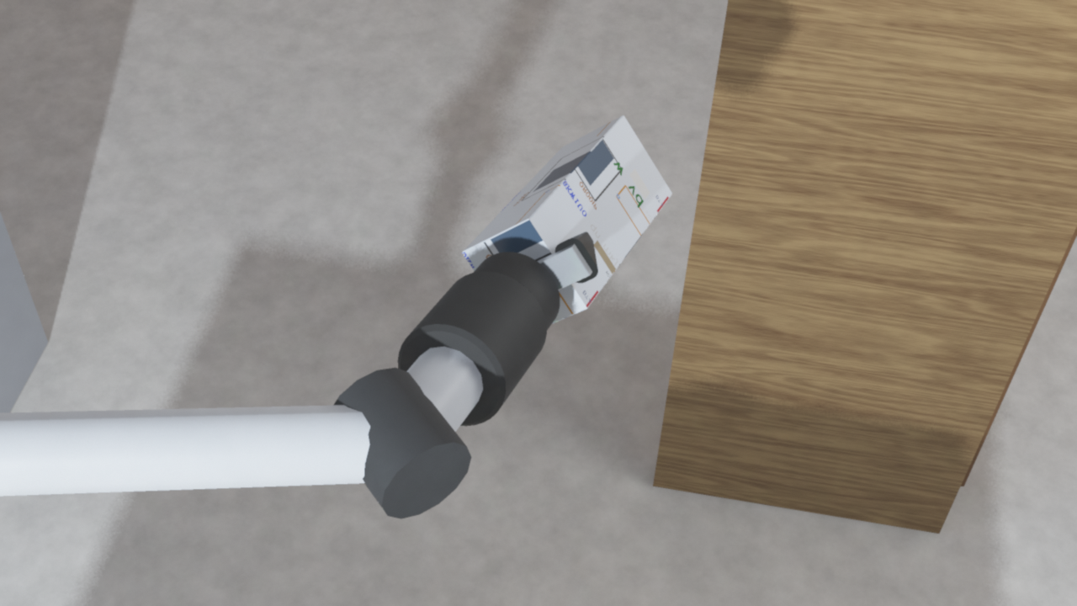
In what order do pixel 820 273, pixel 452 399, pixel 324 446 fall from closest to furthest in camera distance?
pixel 324 446
pixel 452 399
pixel 820 273

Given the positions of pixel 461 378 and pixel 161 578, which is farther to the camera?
pixel 161 578

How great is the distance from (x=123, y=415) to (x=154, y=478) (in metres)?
0.037

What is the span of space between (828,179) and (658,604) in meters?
0.776

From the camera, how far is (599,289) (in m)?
0.947

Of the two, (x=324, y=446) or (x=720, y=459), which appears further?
(x=720, y=459)

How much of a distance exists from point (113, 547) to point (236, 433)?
5.292 ft

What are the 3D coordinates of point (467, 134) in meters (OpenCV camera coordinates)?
(-0.148, -0.351, 2.899)

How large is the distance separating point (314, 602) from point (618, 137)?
133.7 centimetres

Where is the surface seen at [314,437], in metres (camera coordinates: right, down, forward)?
(-0.119, 0.071, 0.738)

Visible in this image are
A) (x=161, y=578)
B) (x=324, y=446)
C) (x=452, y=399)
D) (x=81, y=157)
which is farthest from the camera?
(x=81, y=157)

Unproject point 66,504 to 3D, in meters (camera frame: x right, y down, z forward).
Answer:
(-0.771, 0.329, 2.274)

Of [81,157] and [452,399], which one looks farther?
[81,157]

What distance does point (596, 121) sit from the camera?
9.633 ft

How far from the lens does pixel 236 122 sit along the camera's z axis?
114.35 inches

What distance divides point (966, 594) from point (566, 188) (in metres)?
1.510

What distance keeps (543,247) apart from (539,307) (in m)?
0.065

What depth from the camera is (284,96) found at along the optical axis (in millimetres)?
2964

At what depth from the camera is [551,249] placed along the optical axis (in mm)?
920

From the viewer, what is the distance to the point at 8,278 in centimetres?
231.2

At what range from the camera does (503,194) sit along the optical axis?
2.783 metres

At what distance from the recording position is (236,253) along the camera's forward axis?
265.6 centimetres

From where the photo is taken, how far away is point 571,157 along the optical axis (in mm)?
1022
